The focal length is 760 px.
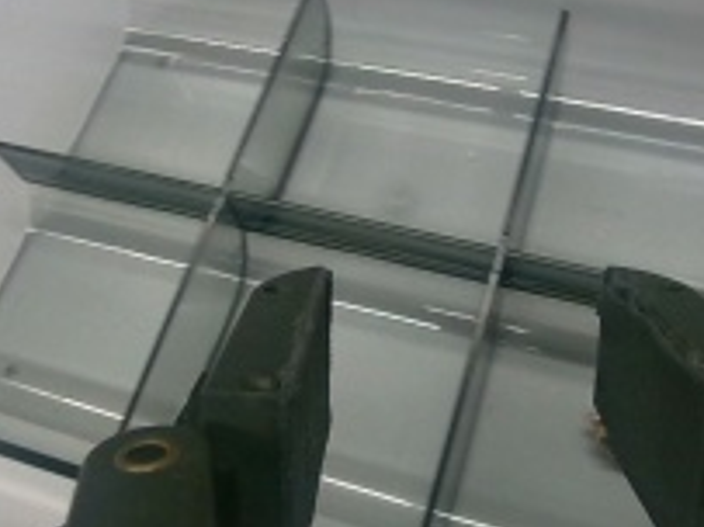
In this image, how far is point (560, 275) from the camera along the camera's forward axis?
0.490ft

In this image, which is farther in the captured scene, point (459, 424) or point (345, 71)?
point (345, 71)

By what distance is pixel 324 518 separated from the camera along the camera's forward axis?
152 millimetres

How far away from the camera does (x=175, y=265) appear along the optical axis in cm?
18.2

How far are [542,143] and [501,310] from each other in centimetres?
4.3

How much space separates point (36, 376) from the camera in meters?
0.177

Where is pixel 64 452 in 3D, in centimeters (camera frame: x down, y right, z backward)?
(4.1, -6.2, -16.7)

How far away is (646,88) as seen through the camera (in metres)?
0.177

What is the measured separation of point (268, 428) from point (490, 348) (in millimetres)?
96

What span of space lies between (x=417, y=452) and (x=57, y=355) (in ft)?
0.285

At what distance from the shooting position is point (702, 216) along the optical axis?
0.533ft

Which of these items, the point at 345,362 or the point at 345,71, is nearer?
the point at 345,362

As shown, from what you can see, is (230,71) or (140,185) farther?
(230,71)

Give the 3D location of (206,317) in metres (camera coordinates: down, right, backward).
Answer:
(0.012, -0.031, -0.162)

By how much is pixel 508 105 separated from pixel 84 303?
0.112 meters

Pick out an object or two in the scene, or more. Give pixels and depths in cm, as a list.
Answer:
- box [393, 182]: 18.1 cm

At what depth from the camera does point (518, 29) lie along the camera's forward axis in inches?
7.28

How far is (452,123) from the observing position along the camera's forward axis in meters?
0.184
